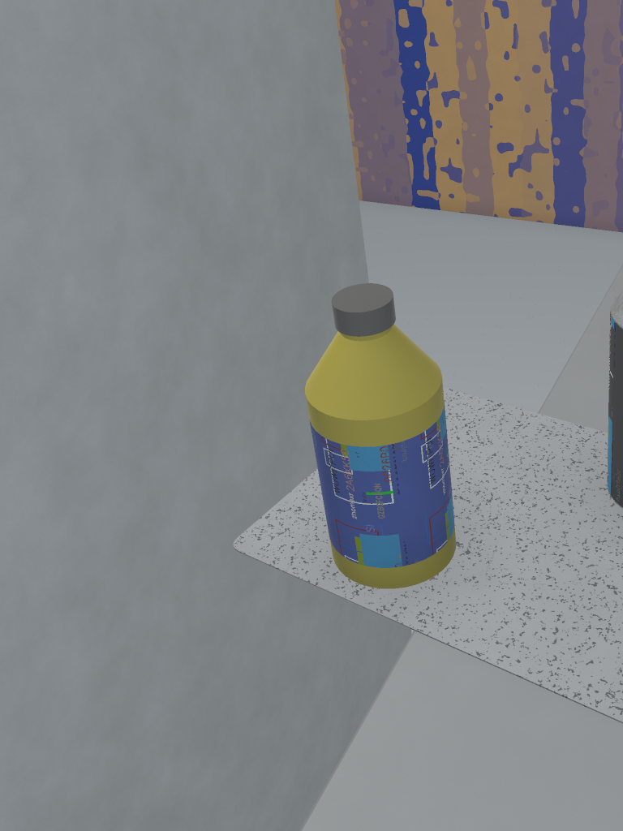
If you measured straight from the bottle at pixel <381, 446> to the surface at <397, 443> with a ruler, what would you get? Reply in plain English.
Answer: A straight line from the bottle at pixel <381, 446> to the surface at <397, 443> would be 0.8 centimetres long.
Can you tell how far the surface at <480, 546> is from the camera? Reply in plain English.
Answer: The distance between the camera and the surface at <480, 546> comes out to 57.7 centimetres.
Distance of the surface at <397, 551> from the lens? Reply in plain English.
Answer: The surface at <397, 551> is at a depth of 54.4 centimetres.
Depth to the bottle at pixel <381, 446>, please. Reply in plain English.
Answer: The estimated depth of the bottle at pixel <381, 446> from the camera is 50.8 centimetres.
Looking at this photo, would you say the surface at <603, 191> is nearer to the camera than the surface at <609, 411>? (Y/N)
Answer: N
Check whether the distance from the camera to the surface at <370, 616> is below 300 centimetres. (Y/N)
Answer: Y
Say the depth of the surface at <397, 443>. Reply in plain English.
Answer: The distance between the camera and the surface at <397, 443> comes out to 50.8 centimetres.
